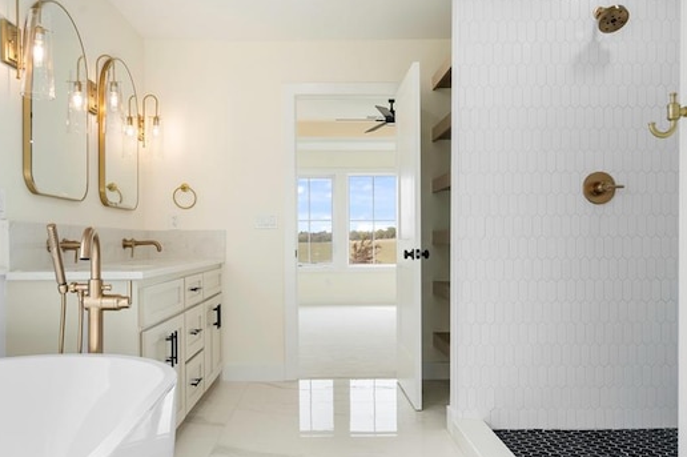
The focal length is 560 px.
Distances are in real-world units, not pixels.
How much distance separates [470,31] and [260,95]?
1.72m

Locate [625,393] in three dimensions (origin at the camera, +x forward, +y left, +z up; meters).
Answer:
(2.70, -1.36, -0.80)

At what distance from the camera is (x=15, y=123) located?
2.29 m

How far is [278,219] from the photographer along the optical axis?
396cm

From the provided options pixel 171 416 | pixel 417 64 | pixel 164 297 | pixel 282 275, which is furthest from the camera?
pixel 282 275

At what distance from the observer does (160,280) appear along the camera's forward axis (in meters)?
2.45

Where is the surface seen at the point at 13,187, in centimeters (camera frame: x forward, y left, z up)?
(227, 135, 17)

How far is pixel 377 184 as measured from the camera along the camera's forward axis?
890cm

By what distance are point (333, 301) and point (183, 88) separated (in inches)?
207

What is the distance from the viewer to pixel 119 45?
11.4ft

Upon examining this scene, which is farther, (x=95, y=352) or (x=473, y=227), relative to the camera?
(x=473, y=227)

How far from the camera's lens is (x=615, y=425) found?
2.69 m

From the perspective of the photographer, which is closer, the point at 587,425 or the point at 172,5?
the point at 587,425

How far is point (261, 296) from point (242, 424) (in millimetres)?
1163

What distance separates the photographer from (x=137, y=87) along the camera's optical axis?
3.80 meters

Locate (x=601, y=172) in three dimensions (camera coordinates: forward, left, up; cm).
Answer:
(269, -123, 26)

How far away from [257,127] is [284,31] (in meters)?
0.67

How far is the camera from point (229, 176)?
395 cm

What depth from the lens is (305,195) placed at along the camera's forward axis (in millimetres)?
8802

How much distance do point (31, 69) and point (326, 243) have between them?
6641mm

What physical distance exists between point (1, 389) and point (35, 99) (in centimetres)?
126

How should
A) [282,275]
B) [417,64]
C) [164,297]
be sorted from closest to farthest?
[164,297]
[417,64]
[282,275]

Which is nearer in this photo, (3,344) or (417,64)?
(3,344)
